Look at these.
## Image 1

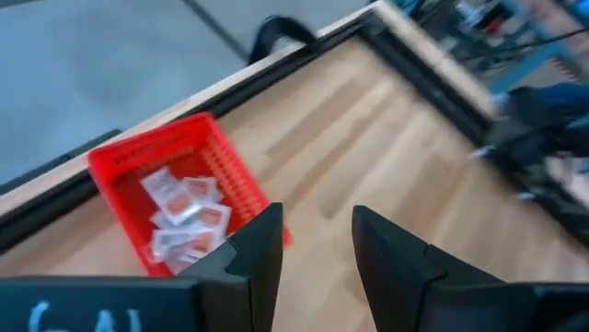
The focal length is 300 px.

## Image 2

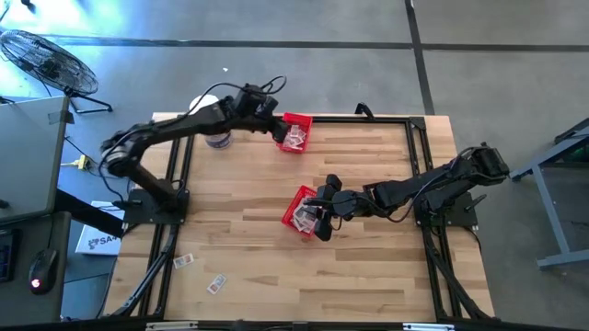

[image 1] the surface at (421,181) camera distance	449 millimeters
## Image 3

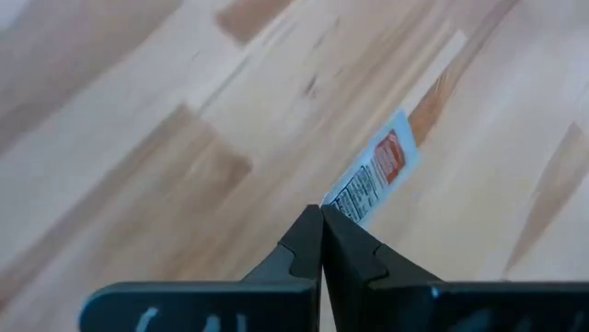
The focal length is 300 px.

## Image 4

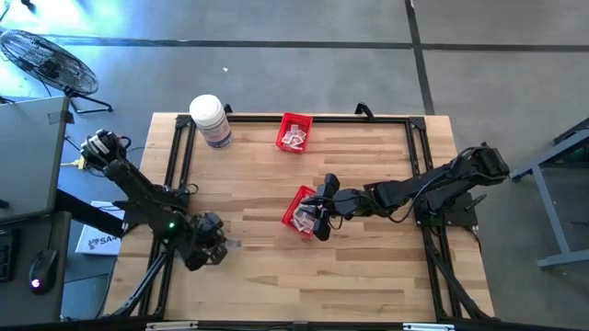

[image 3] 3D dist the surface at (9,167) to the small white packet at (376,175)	155 millimeters
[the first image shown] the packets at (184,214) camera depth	281 millimeters
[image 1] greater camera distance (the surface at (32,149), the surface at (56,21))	The surface at (56,21)
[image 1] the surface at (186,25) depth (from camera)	1396 millimeters
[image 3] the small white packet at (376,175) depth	151 millimeters
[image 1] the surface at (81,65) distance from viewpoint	1117 millimeters
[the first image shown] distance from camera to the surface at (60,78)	1066 millimeters
